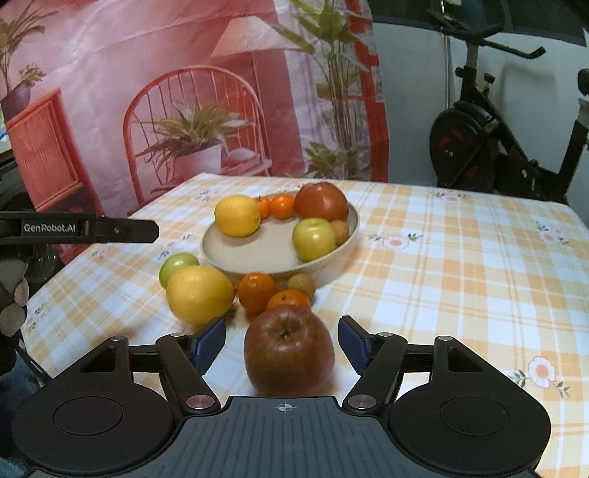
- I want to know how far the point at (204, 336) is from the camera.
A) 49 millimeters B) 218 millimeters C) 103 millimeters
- C
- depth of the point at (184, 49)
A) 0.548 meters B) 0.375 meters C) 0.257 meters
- A
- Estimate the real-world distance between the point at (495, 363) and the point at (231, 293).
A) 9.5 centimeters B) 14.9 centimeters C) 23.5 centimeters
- C
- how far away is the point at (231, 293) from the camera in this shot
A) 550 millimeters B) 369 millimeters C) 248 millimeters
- C
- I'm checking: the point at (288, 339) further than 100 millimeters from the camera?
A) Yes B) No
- A
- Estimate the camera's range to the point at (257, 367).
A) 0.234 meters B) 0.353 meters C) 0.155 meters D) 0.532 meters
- C
